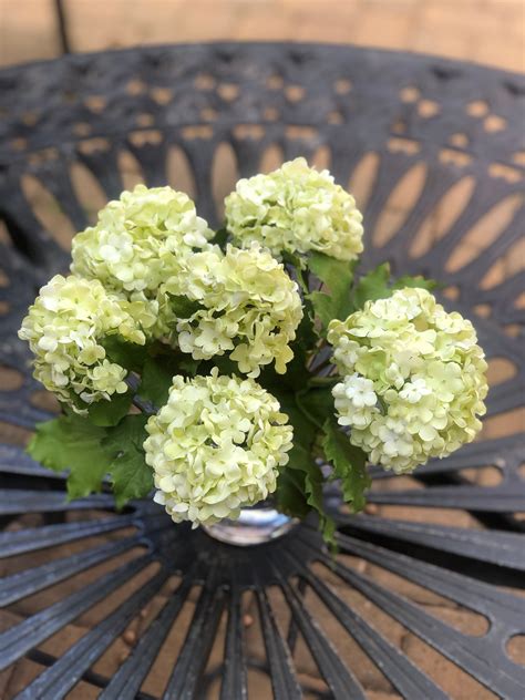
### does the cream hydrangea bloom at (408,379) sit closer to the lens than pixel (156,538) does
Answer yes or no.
Yes.

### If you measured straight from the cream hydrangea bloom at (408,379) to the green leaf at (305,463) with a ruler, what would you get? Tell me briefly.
9.4 centimetres

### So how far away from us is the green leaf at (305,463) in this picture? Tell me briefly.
Looks like 66.3 centimetres.

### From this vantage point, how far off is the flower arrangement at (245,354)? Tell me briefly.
About 60.0 centimetres.

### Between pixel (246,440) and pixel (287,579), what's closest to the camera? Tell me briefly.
Should be pixel (246,440).

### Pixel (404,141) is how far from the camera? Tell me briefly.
Pixel (404,141) sits about 98.5 centimetres away.

